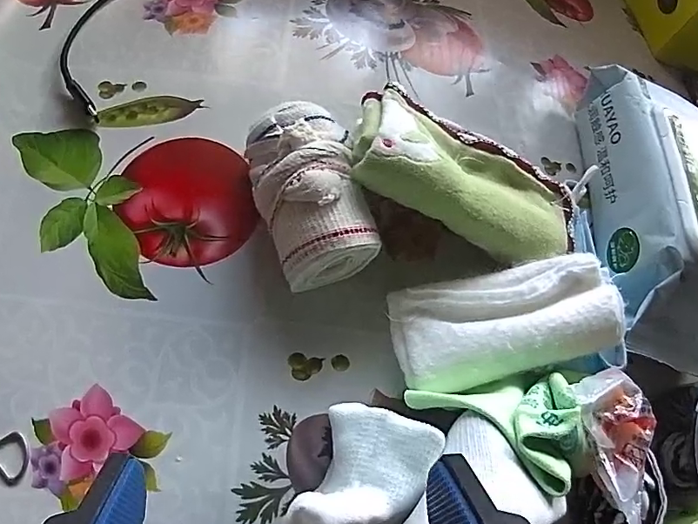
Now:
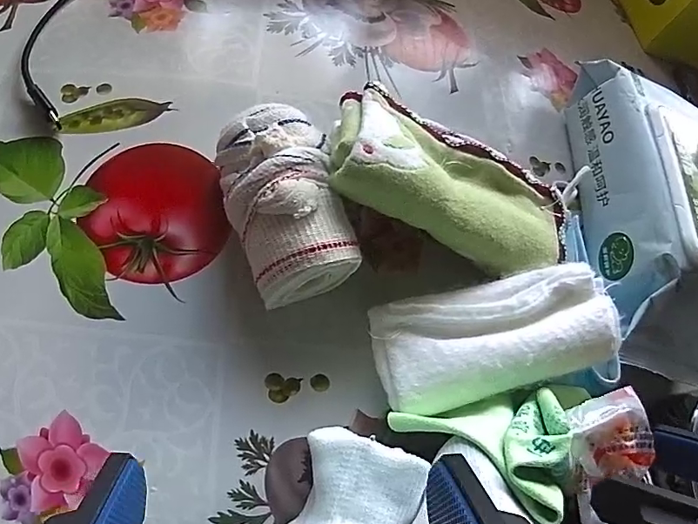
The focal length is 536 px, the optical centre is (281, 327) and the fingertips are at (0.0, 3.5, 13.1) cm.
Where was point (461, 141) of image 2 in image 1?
[475, 139]
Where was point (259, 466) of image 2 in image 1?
[281, 441]
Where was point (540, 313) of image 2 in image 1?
[549, 299]
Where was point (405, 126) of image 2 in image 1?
[421, 123]
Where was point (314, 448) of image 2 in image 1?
[334, 420]
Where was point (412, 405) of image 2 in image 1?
[428, 383]
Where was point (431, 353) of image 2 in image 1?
[445, 335]
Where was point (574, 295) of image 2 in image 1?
[581, 283]
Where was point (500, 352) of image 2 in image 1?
[511, 335]
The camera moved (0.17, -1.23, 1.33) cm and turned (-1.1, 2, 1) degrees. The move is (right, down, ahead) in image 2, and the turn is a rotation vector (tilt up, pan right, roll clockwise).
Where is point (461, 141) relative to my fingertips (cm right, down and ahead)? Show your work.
Match in image 1: (475, 139)
Lens distortion: too large to triangulate
Depth ≈ 21.3 cm
Right of the camera ≈ 7.8 cm
Down from the camera ≈ -8.0 cm
Offset = (right, down, depth) - fingertips = (7.8, -8.0, 21.3) - (0.0, 3.5, 13.1) = (7.8, -11.5, 8.2) cm
Between the fingers? no
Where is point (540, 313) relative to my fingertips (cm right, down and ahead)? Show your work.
Match in image 1: (549, 299)
Lens distortion: too large to triangulate
Depth ≈ 19.9 cm
Right of the camera ≈ 10.5 cm
Down from the camera ≈ -0.5 cm
Offset = (right, down, depth) - fingertips = (10.5, -0.5, 19.9) - (0.0, 3.5, 13.1) = (10.5, -4.0, 6.8) cm
Between the fingers? no
